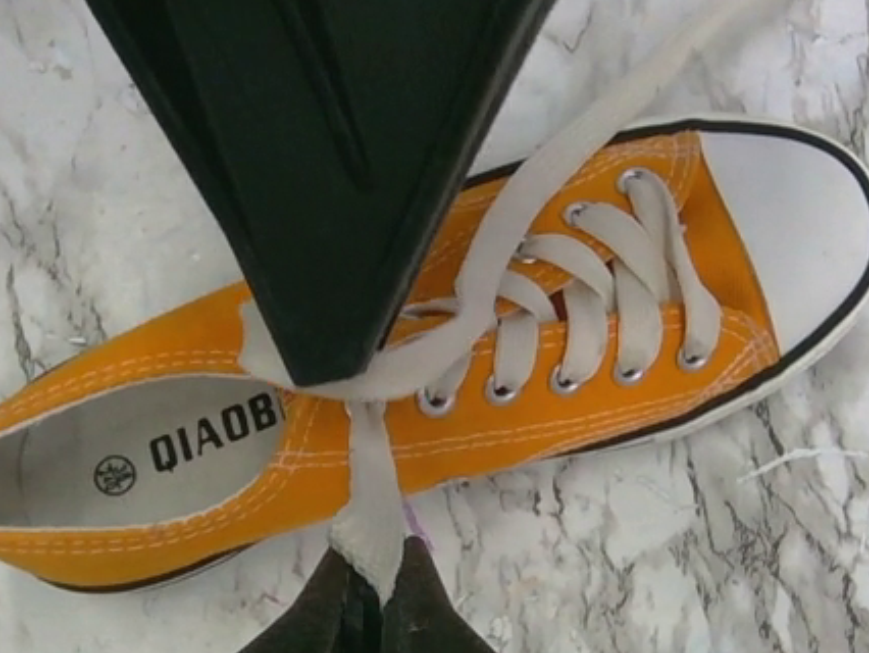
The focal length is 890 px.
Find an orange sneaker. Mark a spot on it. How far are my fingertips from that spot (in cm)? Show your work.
Where the fingertips would meet: at (387, 553), depth: about 14.9 cm
Orange sneaker: at (651, 270), depth: about 21.7 cm
Ahead = object depth - fingertip depth = 21.7 - 14.9 = 6.8 cm
Right of the fingertips: about 6.2 cm
Down from the fingertips: about -6.1 cm
Total distance = sqrt(ahead^2 + right^2 + down^2) = sqrt(6.8^2 + 6.2^2 + (-6.1)^2) = 11.0 cm
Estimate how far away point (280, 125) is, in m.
0.126
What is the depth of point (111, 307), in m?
0.265
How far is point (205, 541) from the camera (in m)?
0.206
